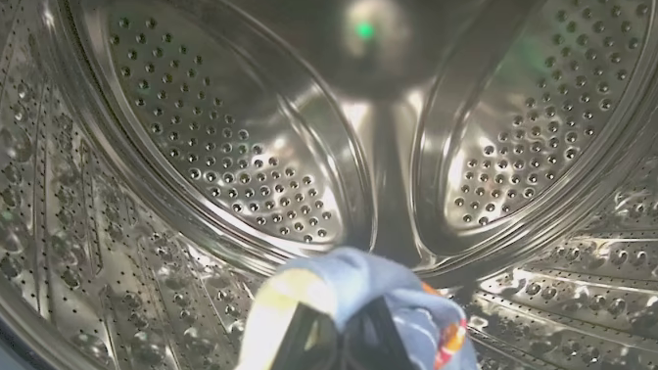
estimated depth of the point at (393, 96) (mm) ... 391
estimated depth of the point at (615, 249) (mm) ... 388
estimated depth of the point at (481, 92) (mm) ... 406
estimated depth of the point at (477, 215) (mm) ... 471
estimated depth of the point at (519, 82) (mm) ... 404
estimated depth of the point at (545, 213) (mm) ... 457
